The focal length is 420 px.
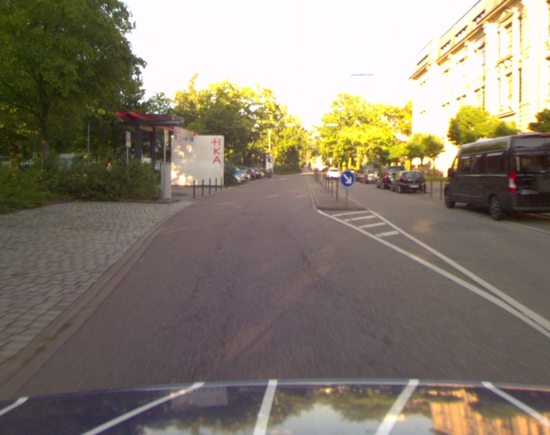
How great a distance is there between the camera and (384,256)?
8118mm

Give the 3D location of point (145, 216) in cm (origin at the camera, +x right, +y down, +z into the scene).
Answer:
(-448, -6, 1445)

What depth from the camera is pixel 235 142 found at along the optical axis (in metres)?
54.4

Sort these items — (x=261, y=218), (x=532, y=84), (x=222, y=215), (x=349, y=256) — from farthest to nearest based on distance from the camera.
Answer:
(x=532, y=84)
(x=222, y=215)
(x=261, y=218)
(x=349, y=256)

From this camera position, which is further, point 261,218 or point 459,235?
point 261,218

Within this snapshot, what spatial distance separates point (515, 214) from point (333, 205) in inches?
315

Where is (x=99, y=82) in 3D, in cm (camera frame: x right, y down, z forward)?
(-783, -604, 1799)

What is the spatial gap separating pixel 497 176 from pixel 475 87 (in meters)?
39.4

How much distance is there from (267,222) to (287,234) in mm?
2587

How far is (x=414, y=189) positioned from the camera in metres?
25.4

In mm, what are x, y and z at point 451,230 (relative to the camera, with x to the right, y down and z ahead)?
(4934, 323, 11786)

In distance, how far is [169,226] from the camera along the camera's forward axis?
1280cm

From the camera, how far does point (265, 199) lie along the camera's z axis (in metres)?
21.1

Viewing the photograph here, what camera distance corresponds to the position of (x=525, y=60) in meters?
33.9

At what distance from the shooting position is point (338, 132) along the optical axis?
213ft

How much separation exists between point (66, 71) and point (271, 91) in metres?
43.9

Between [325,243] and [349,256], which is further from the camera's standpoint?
[325,243]

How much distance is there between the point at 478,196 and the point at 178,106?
161 feet

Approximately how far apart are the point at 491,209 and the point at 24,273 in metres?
12.3

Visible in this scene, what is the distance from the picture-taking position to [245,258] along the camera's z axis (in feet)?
25.9

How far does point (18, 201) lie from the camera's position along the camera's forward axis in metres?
14.2

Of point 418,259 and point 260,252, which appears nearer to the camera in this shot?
point 418,259

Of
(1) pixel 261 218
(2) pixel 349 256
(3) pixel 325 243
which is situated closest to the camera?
(2) pixel 349 256
